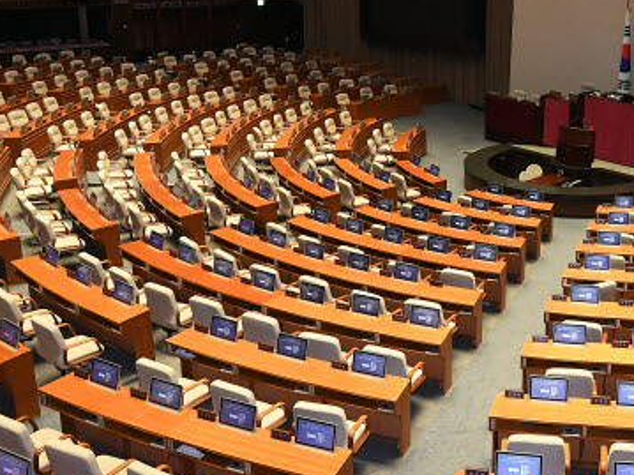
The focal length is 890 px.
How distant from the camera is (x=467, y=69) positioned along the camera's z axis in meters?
26.4

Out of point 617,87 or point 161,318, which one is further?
point 617,87

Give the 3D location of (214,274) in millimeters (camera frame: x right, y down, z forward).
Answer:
(-1196, 441, 11392)

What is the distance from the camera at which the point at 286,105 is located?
2316 cm

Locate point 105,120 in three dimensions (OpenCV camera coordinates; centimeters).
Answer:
(-456, -261, 2076)

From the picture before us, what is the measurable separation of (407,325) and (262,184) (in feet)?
19.7

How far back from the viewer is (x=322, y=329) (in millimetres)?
10316

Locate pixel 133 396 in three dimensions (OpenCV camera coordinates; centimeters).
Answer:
(-156, 139, 840)

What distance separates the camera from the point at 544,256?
550 inches

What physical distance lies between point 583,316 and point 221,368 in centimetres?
393

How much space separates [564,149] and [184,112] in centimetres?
912

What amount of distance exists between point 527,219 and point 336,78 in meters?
13.7

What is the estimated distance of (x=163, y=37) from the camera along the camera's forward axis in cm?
2885

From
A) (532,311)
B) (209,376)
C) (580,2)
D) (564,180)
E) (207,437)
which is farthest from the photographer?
(580,2)

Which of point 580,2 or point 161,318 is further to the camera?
point 580,2

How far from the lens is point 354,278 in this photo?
1129cm

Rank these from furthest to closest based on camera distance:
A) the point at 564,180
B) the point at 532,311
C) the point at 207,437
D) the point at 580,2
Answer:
the point at 580,2 > the point at 564,180 > the point at 532,311 > the point at 207,437

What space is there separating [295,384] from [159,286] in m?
2.41

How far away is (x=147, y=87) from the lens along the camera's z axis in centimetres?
2423

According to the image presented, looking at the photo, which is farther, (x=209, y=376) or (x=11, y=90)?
(x=11, y=90)

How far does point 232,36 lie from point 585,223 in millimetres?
17209

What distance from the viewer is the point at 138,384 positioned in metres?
9.82

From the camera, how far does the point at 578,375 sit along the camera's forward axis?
26.1ft
